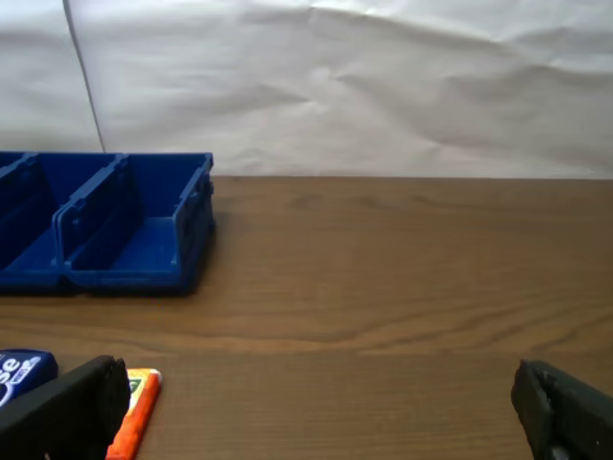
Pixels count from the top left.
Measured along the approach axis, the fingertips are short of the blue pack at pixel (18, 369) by 11.6 cm.
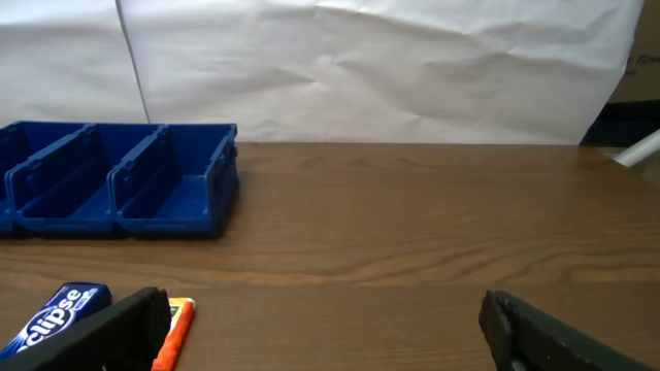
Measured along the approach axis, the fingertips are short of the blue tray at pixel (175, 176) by 34.2 cm.
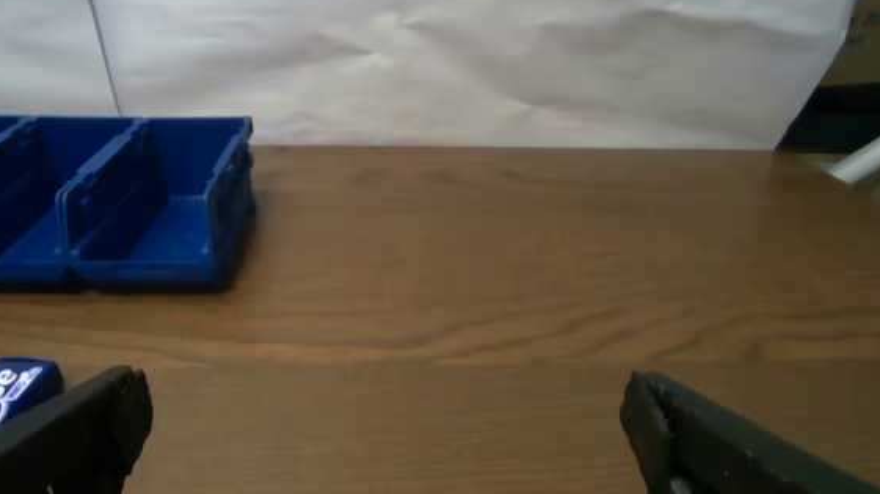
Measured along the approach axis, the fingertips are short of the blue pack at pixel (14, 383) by 11.6 cm.
